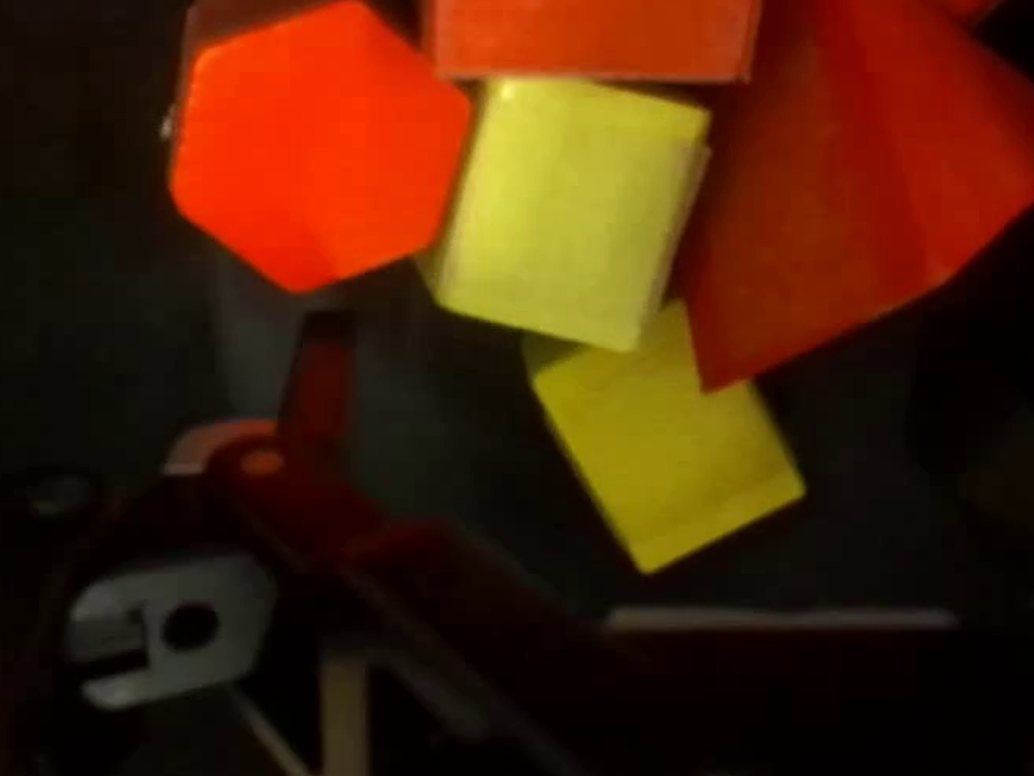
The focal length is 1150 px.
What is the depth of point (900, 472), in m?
0.173
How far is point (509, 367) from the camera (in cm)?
18.2
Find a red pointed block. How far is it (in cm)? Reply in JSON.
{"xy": [895, 152], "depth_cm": 12.7}
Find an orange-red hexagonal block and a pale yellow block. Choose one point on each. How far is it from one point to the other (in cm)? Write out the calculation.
Orange-red hexagonal block: at (318, 143), depth ≈ 14.1 cm
Pale yellow block: at (571, 213), depth ≈ 14.6 cm
Offset in the image plane ≈ 3.3 cm
Depth offset = 14.6 − 14.1 = 0.5 cm
Distance = √(offset in the image plane² + depth offset²) = √(3.3² + 0.5²) = 3.3 cm
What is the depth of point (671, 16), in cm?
13.1
